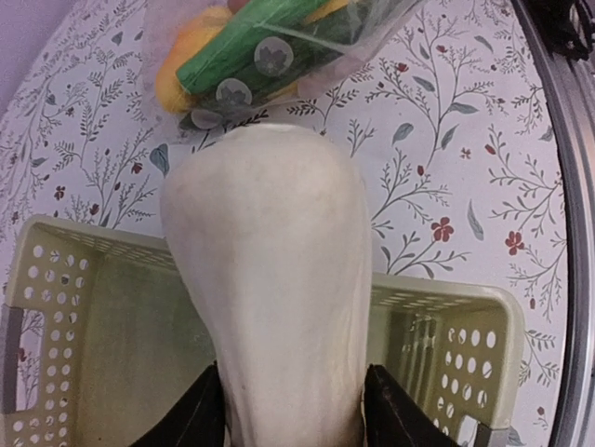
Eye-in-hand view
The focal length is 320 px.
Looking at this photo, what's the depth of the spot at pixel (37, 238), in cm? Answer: 16.3 centimeters
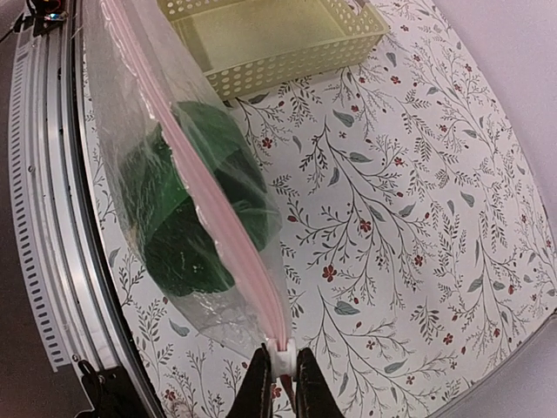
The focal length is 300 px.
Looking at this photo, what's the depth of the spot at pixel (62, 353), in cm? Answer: 28.8 centimeters
